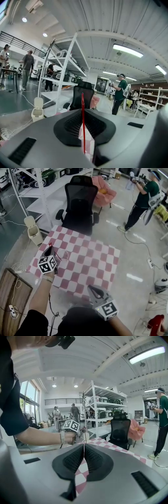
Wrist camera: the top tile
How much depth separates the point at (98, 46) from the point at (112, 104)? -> It's 1.35 metres farther away.
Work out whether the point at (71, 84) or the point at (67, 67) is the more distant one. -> The point at (67, 67) is further.
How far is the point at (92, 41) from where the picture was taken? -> Approximately 1.72 metres.
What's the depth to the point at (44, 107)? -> Somewhere near 1.10 metres.
